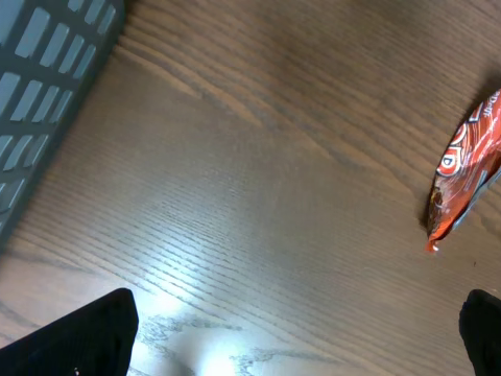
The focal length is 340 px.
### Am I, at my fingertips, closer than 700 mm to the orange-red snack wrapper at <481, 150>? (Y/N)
Y

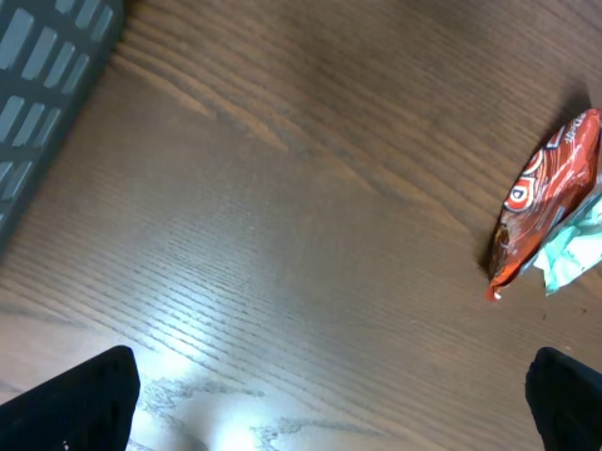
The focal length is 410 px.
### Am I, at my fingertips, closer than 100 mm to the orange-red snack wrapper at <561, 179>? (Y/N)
N

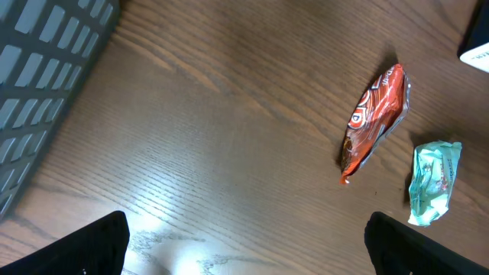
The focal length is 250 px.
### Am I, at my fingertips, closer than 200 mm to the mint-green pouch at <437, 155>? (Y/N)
N

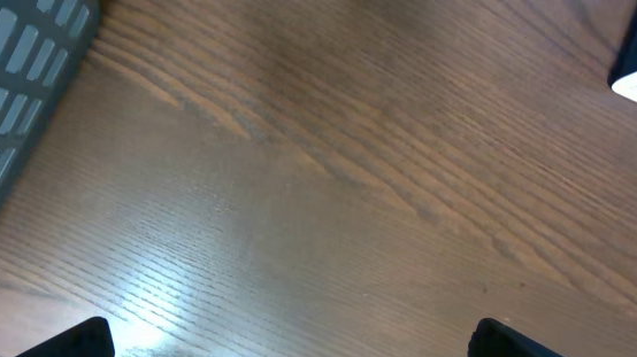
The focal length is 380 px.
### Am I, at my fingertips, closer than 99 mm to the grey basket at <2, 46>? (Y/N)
N

